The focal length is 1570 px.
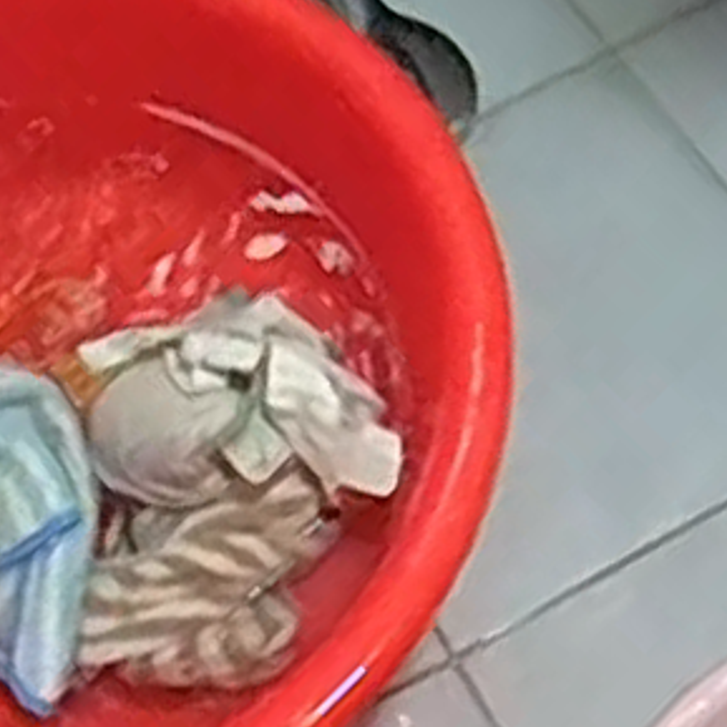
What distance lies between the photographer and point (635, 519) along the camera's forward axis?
917mm

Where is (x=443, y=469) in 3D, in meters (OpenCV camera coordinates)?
(0.037, 0.049, 0.730)

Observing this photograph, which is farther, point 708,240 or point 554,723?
point 708,240

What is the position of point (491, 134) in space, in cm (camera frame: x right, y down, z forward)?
(8.2, -14.6, 100.4)

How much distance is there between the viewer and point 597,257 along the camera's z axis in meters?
0.972

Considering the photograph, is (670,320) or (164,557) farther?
(670,320)

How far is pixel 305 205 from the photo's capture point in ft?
2.910

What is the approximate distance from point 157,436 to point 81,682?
0.129m

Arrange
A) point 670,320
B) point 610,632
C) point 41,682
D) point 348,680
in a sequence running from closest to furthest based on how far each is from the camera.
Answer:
point 348,680, point 41,682, point 610,632, point 670,320

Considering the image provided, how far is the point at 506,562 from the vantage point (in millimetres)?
901

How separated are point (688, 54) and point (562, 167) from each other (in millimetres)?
113

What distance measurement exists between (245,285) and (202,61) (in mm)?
126

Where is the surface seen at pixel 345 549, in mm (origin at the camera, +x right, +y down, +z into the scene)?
(-9, 100, 838)

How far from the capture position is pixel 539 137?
1.001m

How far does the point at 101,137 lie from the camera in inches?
36.04

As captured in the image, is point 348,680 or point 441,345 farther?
point 441,345

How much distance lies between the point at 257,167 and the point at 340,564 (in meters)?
0.231

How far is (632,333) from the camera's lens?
95.8 cm

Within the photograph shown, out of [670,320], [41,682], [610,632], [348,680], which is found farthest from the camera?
[670,320]

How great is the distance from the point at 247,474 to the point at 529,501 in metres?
0.211

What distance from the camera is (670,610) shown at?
0.849 m

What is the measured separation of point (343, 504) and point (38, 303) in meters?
0.236

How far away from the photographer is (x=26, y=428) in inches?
32.38
